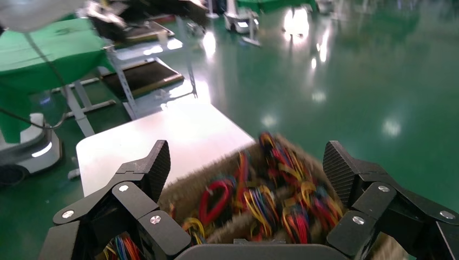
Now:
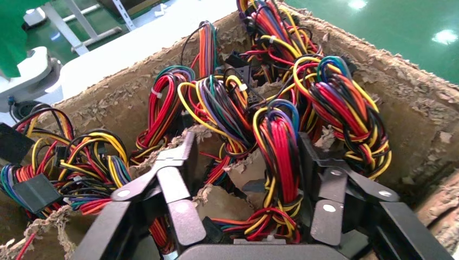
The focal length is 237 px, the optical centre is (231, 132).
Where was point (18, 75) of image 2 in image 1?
[18, 141]
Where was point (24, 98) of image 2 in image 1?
[6, 161]
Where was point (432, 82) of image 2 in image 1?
hidden
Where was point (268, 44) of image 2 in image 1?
[283, 170]
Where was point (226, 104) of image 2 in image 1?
[267, 206]
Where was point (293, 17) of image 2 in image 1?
[292, 150]
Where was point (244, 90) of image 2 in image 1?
[272, 197]
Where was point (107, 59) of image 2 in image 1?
[122, 139]
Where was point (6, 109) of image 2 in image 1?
out of view
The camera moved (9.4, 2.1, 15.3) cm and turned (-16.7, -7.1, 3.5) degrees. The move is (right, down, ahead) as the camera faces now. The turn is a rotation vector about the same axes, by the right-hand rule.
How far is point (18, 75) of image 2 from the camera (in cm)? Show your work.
Match in image 1: (18, 141)
Lens distortion: small
Without the rotation = (18, 141) rotated by (16.7, 7.1, -3.5) degrees = (61, 85)
Disparity in x = 61 - 18 = 43 px
Pixels from centre = 61 - 231 = -170 px
Depth = (focal length × move right - pixels from centre × move ahead) / disparity = (237 × 9.4 - (-170) × 15.3) / 43 = (2227.8 - (-2601)) / 43 = 4828.8 / 43 = 112.3 cm
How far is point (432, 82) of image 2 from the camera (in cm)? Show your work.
Match in image 1: hidden, so can't triangulate
Depth ≈ 16.0 cm
